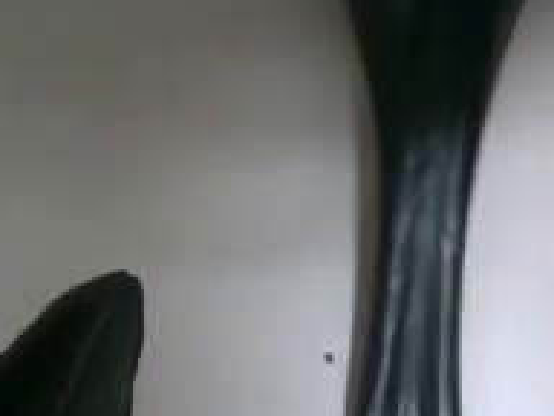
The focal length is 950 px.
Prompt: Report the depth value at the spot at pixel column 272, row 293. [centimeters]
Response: 19.3 cm

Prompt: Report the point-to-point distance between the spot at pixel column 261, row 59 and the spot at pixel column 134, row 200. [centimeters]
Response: 3.7 cm

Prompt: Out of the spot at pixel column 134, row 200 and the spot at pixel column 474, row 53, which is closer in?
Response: The spot at pixel column 474, row 53

